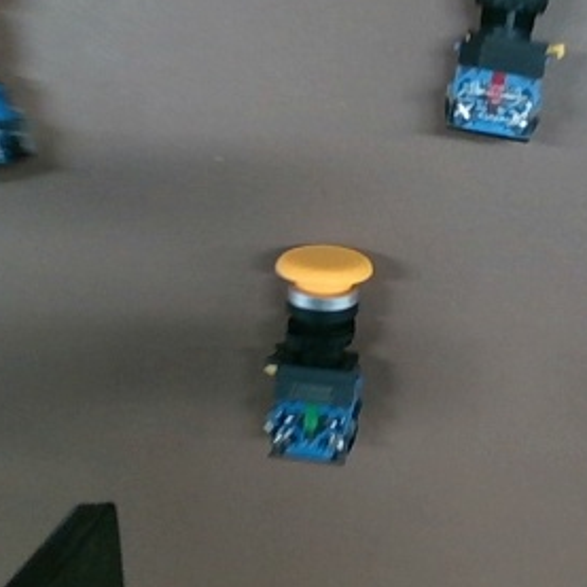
the yellow button located at (323,272) distance from lens ... 32.2 cm.
the yellow button located at (323,272) len ... 3.8 cm.
